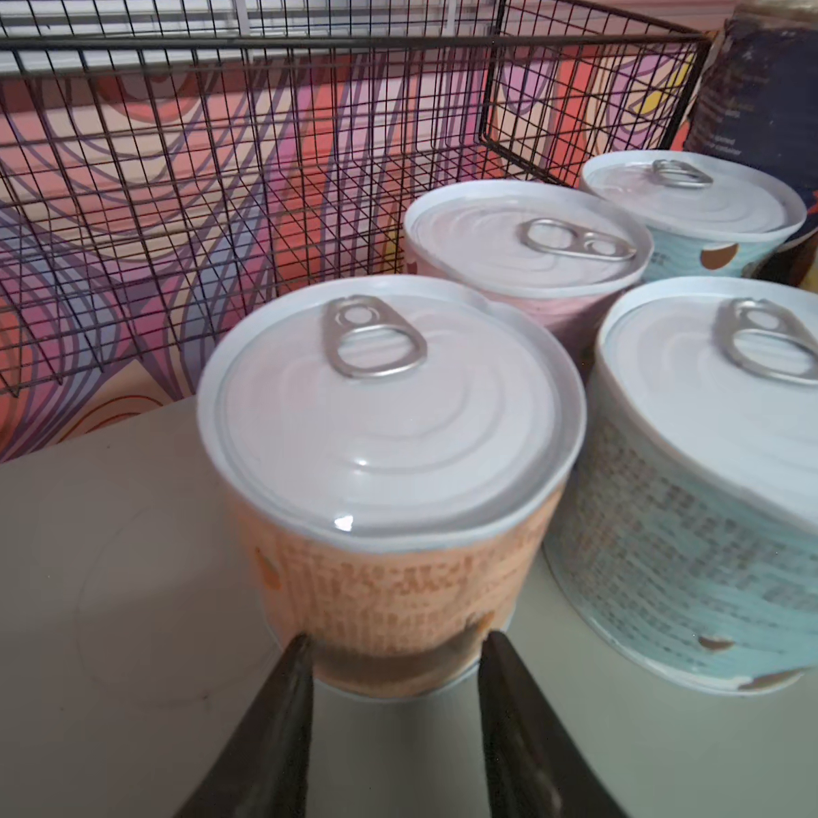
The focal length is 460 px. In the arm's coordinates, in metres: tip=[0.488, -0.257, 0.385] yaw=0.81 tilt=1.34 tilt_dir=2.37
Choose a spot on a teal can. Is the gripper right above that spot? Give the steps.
Teal can: pixel (785, 496)
Spot straight below the gripper: (391, 666)
Gap right in the picture ≈ 0.065 m
Gap up in the picture ≈ 0.008 m
Picture right, in the arm's axes = (cos(yaw), sin(yaw)) = (cos(0.81), sin(0.81)) = (0.689, 0.724)
Picture up, in the arm's axes = (-sin(yaw), cos(yaw)) = (-0.724, 0.689)
Move = gap right * picture right + gap up * picture up = 0.065 * (0.689, 0.724) + 0.008 * (-0.724, 0.689) = (0.039, 0.053) m
Target = tip + move = (0.488, -0.257) + (0.039, 0.053) = (0.527, -0.204) m
Distance to move = sqrt(0.039^2 + 0.053^2) = 0.066 m
Lined up (within 0.02 m)? 0.066 >= 0.02, so no
